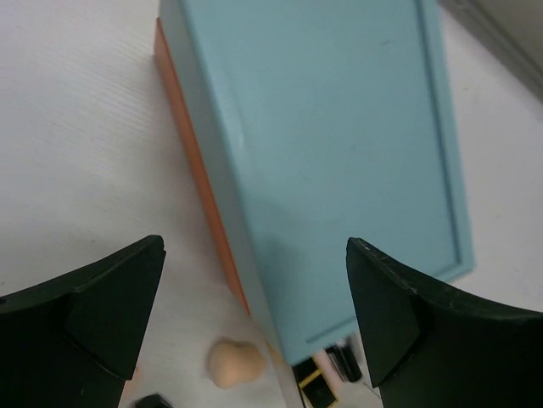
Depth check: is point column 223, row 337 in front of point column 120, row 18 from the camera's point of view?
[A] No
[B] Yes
[A] No
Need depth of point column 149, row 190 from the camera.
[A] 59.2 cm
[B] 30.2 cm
[B] 30.2 cm
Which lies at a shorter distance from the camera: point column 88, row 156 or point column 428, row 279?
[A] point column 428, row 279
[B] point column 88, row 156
[A] point column 428, row 279
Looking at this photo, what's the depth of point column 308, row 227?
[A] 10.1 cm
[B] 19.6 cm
[B] 19.6 cm
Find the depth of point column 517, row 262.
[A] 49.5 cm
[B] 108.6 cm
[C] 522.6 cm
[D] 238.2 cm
[A] 49.5 cm
